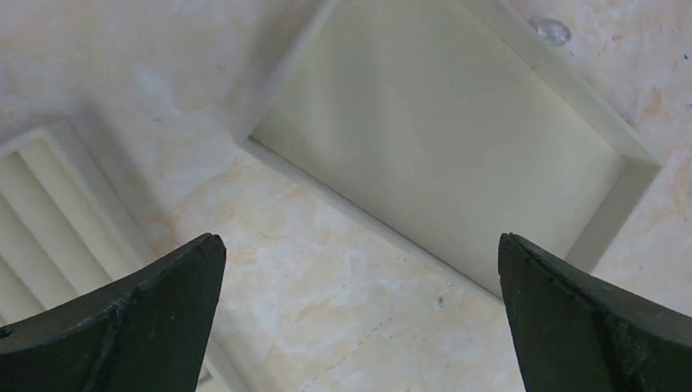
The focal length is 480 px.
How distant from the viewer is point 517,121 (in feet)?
0.93

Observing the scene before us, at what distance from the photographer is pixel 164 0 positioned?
0.713 feet

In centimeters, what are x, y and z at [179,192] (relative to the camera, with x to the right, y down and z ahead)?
(-8.2, -0.2, 24.0)

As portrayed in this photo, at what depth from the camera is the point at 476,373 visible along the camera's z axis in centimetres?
32.4

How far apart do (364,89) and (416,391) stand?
195 millimetres

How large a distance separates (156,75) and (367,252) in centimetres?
14.4

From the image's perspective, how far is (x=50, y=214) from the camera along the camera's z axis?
0.21 meters

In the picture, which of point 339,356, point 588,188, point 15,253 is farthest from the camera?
point 588,188

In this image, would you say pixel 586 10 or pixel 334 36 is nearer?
pixel 334 36

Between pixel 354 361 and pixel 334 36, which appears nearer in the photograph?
pixel 334 36

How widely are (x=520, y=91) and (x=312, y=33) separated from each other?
0.426 ft

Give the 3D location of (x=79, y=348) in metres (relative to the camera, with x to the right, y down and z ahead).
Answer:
(-0.041, 0.023, 0.075)

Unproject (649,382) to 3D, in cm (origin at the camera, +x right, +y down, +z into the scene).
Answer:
(4.5, 2.8, 7.1)

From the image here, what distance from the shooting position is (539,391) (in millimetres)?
114

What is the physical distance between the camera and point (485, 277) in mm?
303

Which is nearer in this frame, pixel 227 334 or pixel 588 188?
pixel 227 334

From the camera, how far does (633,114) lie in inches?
12.21

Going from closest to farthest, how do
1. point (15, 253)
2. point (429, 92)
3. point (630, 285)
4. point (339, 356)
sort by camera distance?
point (15, 253) < point (429, 92) < point (339, 356) < point (630, 285)

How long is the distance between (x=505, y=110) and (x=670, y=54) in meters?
0.13

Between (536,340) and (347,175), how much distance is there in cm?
15.9

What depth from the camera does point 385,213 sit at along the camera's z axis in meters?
0.27

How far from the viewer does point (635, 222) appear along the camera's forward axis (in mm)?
333

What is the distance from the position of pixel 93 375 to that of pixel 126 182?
0.558 ft
